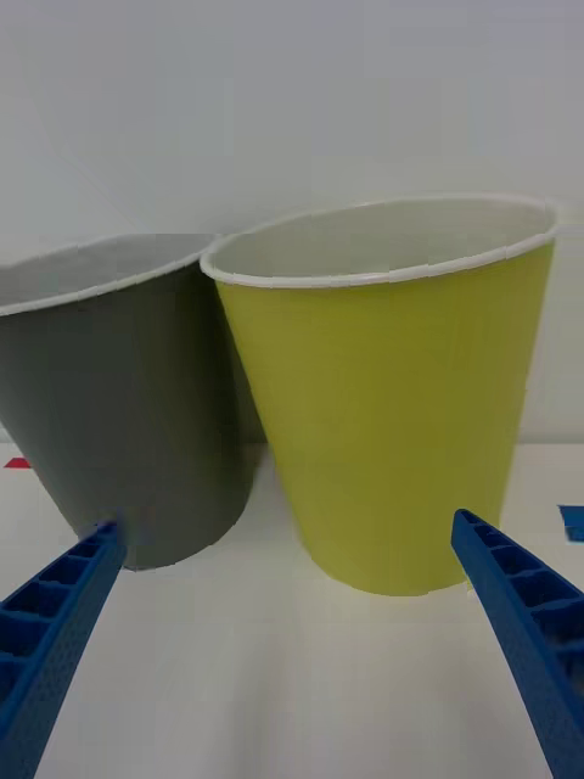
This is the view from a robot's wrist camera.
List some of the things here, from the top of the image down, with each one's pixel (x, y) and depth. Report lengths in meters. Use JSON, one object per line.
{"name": "yellow-green paper cup", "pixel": [385, 348], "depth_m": 0.217}
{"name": "dark gray paper cup", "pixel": [117, 388], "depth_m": 0.293}

